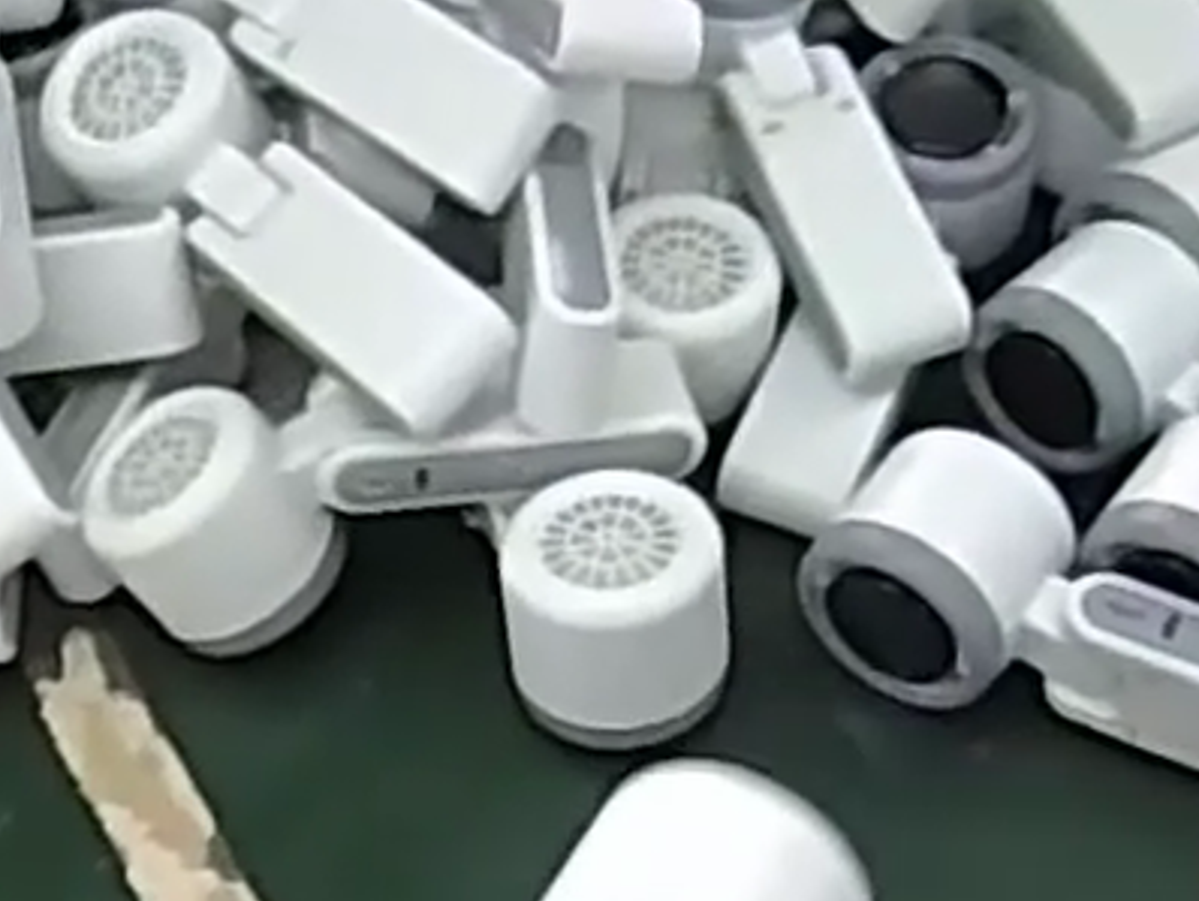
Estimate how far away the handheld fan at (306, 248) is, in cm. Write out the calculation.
Edges: (72, 40), (462, 413)
True size ≈ 14.8 cm
Size in pixels = √((462 − 72)² + (413 − 40)²) = 540 px
Focal length ≈ 2190 px
Depth = focal length × true size ÷ size in pixels = 2190 × 14.8 ÷ 540 = 60.0 cm
